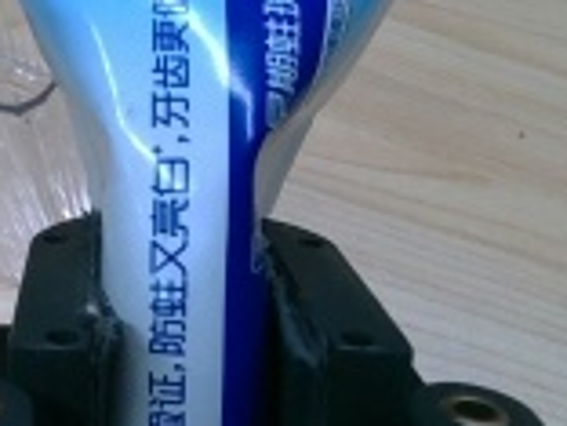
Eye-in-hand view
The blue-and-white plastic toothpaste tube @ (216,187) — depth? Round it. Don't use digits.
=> Three inches
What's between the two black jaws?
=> A blue-and-white tube with Chinese text is between the black jaws.
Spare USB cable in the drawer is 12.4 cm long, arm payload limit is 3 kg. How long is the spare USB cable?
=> The spare USB cable is 12.4 cm long.
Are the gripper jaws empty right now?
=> No, they're holding something.
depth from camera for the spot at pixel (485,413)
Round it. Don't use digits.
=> Three inches
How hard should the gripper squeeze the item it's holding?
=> Keep the grip light, since the tube is soft and squeezing too hard could push its contents out.
